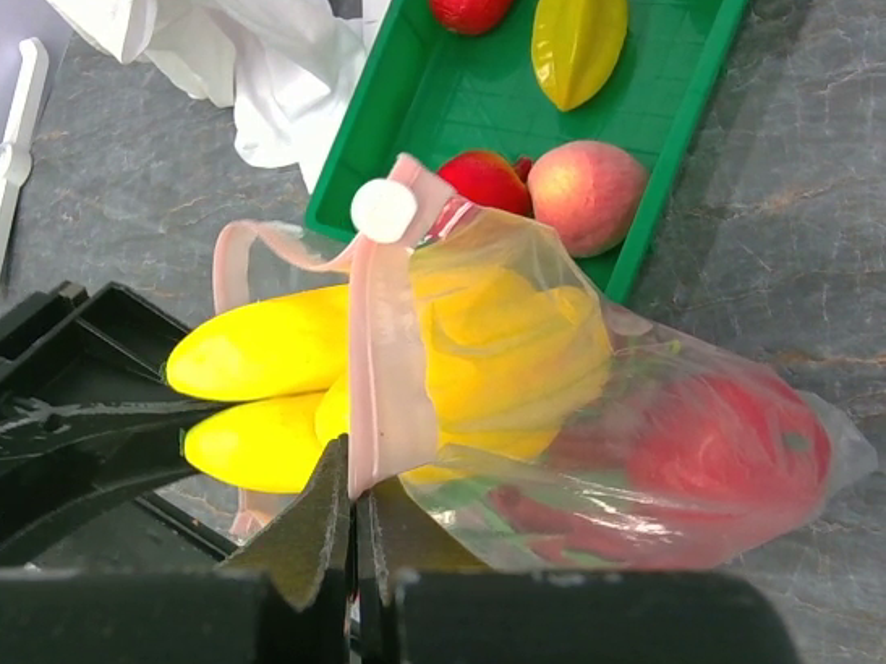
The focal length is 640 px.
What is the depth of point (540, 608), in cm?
3.3
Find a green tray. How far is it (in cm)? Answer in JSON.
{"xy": [441, 93], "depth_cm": 51.9}
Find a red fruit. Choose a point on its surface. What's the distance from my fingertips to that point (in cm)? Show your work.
Where the fingertips would meet: at (356, 457), depth ≈ 14.9 cm
Red fruit: at (470, 7), depth ≈ 46.6 cm
Forward = object depth - fingertip depth = 46.6 - 14.9 = 31.7 cm
Right of the fingertips ≈ 8.0 cm
Down from the fingertips ≈ -28.9 cm
Distance = √(forward² + right² + down²) = √(31.7² + 8.0² + (-28.9)²) = 43.6 cm
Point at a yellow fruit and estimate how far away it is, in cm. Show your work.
Pixel: (582, 15)
Opposite edges: (532, 45), (622, 45)
Size in the image = 622 - 532 = 90 px
True size ≈ 6.0 cm
Distance from the camera = focal length · true size / size in the image = 640 · 6.0 / 90 = 42.7 cm
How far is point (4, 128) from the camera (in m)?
0.844
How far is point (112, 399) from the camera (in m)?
0.232
